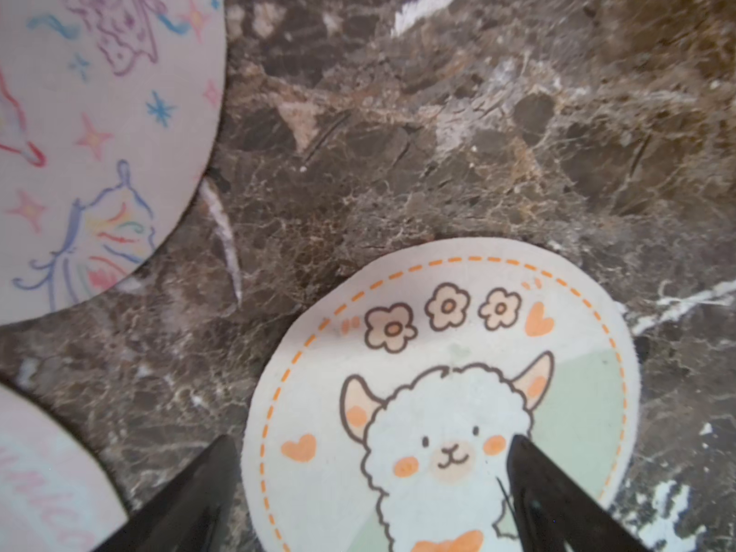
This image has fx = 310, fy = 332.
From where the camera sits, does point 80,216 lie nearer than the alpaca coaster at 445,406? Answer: yep
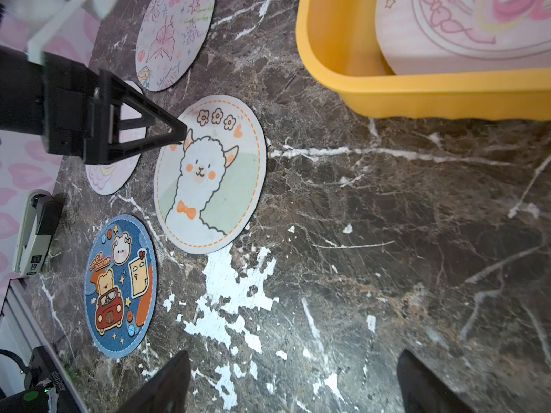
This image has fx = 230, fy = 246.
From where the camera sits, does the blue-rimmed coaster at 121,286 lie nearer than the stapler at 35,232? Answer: yep
